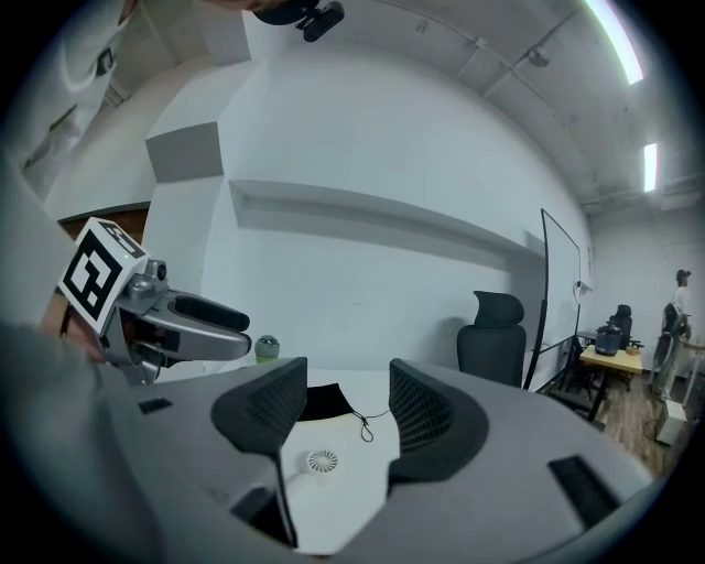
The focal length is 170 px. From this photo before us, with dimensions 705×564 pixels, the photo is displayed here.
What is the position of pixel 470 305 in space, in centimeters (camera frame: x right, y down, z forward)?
(71.5, 16.6, 86.2)

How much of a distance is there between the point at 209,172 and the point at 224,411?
779 millimetres

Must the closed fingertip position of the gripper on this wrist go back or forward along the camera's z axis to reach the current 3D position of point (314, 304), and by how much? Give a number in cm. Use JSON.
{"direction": "forward", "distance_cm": 60.0}

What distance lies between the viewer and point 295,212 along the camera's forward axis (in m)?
0.695

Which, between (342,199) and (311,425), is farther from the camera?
(342,199)

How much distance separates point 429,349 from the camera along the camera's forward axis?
807 mm

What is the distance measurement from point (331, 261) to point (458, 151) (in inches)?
37.13

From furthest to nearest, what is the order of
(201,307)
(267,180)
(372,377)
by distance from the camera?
(372,377) → (267,180) → (201,307)

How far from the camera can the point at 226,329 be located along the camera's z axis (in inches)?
4.97

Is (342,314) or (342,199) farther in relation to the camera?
(342,314)

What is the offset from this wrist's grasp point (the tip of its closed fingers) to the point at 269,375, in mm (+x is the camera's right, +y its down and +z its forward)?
(-37, -1, -30)

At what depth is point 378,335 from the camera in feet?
2.481

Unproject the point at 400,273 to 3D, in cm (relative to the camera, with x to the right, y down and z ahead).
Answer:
(23.6, -2.1, 77.9)

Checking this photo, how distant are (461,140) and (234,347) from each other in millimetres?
1309

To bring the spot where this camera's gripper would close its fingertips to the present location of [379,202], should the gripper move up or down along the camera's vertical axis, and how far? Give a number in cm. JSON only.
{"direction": "up", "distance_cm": 36.4}

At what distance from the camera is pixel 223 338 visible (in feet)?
0.377

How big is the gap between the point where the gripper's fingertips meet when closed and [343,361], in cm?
70.6

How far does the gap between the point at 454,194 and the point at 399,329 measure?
0.711 meters

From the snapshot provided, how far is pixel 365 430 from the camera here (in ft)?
1.110

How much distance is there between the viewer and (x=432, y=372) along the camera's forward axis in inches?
3.12

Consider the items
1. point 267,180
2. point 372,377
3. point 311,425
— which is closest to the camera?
point 311,425

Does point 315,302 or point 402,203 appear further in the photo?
point 315,302

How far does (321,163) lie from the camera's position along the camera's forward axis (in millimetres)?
560

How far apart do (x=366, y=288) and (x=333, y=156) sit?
571 millimetres

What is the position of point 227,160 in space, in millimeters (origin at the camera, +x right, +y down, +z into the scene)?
(-464, -442, 457)

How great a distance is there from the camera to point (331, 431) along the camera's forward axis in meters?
0.325

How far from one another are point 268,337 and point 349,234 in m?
0.539
